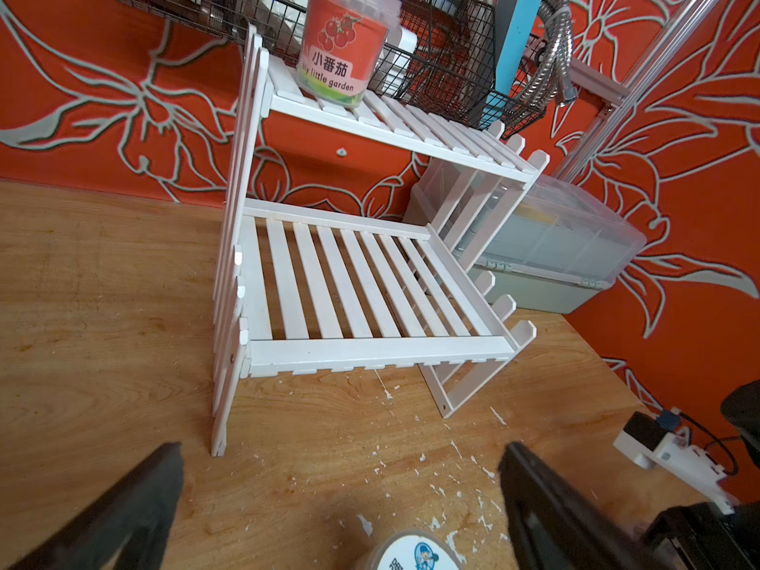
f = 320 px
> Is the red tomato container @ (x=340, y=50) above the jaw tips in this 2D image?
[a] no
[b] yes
[b]
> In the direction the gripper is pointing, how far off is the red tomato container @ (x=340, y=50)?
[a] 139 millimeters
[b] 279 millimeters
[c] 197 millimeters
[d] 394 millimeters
[c]
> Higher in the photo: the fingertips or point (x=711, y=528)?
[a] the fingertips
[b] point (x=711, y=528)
[a]
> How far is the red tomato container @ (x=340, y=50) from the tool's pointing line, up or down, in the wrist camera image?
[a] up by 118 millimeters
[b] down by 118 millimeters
[a]
